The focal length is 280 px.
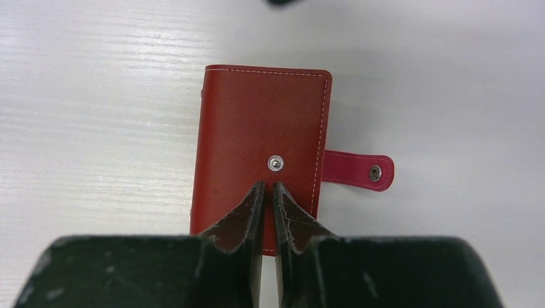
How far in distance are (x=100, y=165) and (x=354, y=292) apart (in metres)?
0.184

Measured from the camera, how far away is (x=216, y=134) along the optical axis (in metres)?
0.150

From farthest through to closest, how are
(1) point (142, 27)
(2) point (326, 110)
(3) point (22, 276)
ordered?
(1) point (142, 27), (2) point (326, 110), (3) point (22, 276)

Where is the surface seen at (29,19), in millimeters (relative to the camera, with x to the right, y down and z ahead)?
(-144, -81, 165)

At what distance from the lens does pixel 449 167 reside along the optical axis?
198 millimetres

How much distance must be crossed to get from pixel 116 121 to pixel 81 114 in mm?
21

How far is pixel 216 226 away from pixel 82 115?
139 mm

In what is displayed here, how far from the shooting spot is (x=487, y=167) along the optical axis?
201 mm

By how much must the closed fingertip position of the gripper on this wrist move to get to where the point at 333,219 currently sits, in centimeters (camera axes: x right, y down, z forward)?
(4.4, 2.7, 4.1)

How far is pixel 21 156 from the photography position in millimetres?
168

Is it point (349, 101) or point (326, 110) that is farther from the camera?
point (349, 101)

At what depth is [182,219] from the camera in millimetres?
180

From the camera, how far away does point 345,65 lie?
0.186 metres

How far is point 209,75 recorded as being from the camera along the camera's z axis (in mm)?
149

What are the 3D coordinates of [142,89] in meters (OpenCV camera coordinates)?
(-0.080, -0.041, 0.173)

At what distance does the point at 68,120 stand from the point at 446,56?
9.98 inches

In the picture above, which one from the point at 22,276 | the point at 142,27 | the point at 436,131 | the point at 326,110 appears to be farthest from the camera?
the point at 436,131

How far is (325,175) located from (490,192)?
5.04 inches

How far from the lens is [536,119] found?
0.203 metres

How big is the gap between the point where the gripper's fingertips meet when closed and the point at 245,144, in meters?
0.025

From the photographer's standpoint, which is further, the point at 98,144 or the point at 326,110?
the point at 98,144

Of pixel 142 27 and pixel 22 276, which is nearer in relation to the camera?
pixel 22 276

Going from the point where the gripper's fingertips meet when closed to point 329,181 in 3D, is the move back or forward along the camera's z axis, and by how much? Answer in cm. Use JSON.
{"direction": "forward", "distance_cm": 3.4}

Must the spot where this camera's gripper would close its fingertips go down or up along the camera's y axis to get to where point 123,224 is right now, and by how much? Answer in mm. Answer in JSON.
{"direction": "down", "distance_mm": 28}

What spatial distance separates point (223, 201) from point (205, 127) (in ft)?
0.137

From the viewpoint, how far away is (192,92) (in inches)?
6.95

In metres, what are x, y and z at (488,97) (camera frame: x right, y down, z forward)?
(0.156, -0.042, 0.198)
